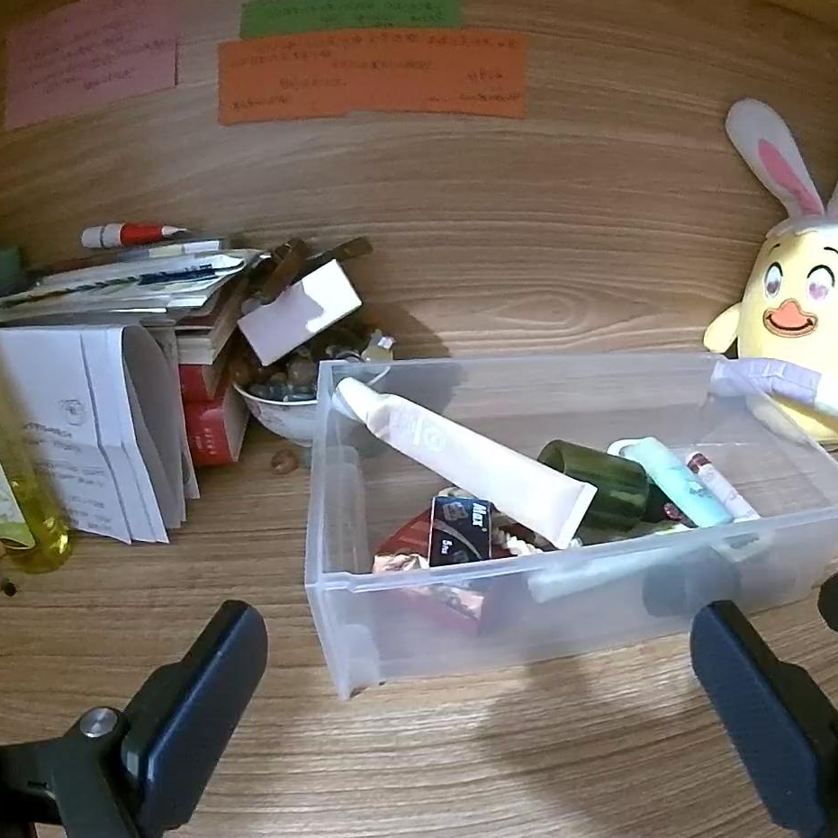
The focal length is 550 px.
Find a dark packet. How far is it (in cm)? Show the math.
Location: (463, 530)
Opposite edges: (430, 528), (492, 532)
Span in pixels = √((492 − 430)² + (532 − 528)²) = 62 px
True span ≈ 2.8 cm
Distance = focal length × true span ÷ span in pixels = 550 × 2.8 ÷ 62 = 24.8 cm
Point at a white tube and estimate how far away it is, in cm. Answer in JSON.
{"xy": [472, 449], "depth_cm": 26.8}
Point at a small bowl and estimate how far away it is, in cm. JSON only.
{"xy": [288, 413], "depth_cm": 31.8}
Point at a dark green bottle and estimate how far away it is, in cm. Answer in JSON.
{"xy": [602, 485], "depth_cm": 27.5}
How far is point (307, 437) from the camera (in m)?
0.337
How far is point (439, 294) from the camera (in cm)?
40.2
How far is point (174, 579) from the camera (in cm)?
26.2
